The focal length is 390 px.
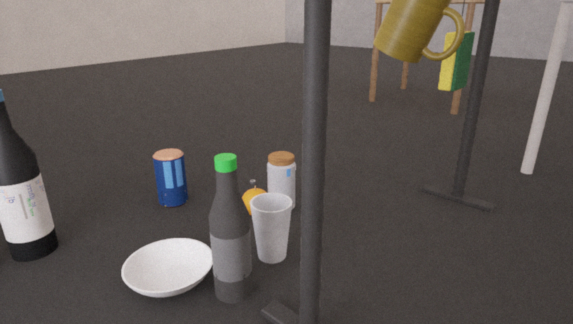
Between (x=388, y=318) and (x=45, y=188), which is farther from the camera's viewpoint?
(x=45, y=188)

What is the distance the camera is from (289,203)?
687 mm

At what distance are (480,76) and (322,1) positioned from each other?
1.864ft

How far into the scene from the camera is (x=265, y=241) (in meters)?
0.674

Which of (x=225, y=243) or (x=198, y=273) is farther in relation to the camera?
(x=198, y=273)

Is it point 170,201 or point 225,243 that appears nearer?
point 225,243

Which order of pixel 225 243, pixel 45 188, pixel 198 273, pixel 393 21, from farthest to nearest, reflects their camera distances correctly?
pixel 45 188 > pixel 198 273 > pixel 225 243 > pixel 393 21

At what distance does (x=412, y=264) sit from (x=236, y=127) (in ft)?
3.034

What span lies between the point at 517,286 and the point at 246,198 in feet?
1.690

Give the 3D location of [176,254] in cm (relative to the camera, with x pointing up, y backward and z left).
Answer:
(-16.5, -69.8, 19.6)

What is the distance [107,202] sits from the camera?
910 mm

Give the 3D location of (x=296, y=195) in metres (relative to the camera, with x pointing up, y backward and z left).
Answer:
(-0.081, -0.944, -0.024)

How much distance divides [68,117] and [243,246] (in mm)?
1350

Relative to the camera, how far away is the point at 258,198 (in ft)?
2.301

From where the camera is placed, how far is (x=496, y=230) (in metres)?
0.796

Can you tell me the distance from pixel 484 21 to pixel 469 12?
0.839m

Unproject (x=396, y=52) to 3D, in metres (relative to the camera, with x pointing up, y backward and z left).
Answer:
(0.139, -0.497, -0.140)

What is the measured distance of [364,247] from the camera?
2.432 feet

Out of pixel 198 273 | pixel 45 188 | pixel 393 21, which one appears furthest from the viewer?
pixel 45 188

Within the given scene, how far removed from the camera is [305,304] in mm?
504

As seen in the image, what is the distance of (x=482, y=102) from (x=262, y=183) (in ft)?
4.367

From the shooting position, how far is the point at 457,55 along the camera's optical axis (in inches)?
24.87

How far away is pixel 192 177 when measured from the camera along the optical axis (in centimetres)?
104.1
